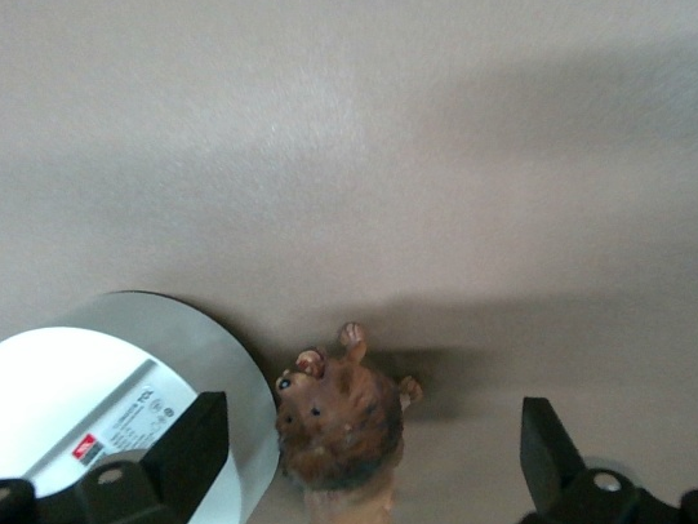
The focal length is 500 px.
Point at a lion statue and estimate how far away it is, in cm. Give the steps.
Location: (339, 418)
Endpoints: (278, 432), (403, 432)
Size in pixels = 403 − 278 = 125 px
Actual size ≈ 3.6 cm
Distance = focal length × actual size ÷ size in pixels = 500 × 3.6 ÷ 125 = 14.4 cm
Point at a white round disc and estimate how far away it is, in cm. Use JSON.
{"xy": [67, 400], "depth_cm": 18.1}
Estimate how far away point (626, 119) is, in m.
0.161
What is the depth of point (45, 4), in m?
0.180
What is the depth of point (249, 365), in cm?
19.9
